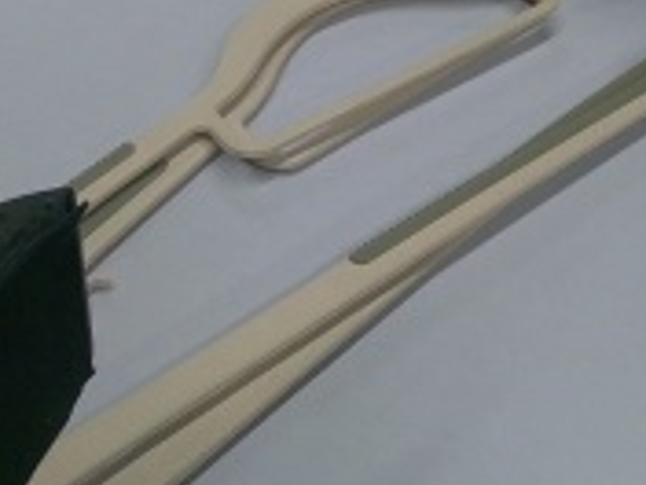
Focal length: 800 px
Looking at this photo, would you say the surface at 442,86 is nearer to the camera than the surface at 449,457? no
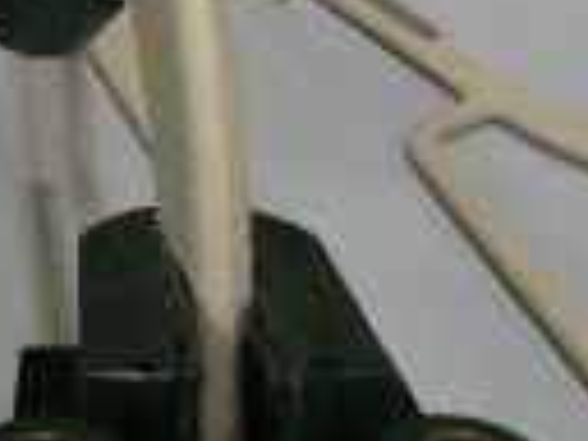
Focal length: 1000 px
Looking at this photo, would you say the surface at 98,277 is nearer to the camera than the surface at 475,245? yes
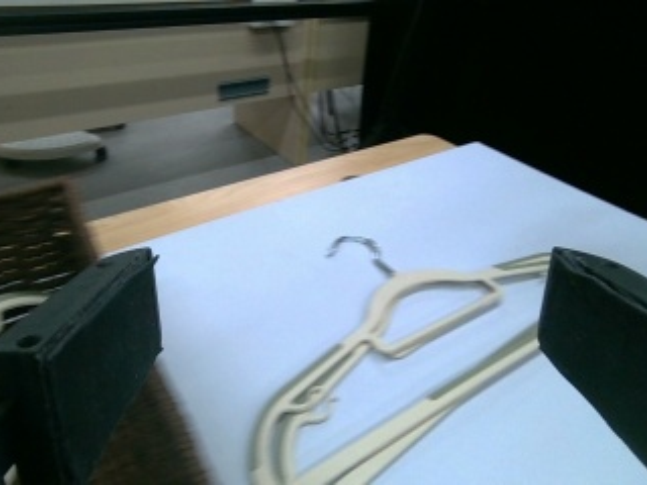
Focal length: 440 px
Looking at this photo, would you say the surface at 637,269 is nearer to the camera than the surface at 146,186? yes
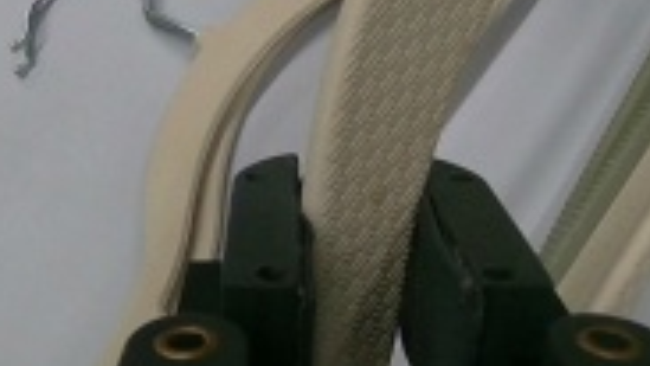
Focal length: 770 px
Looking at this photo, would you say the surface at 111,321 is nearer to the camera than the surface at 97,69? yes
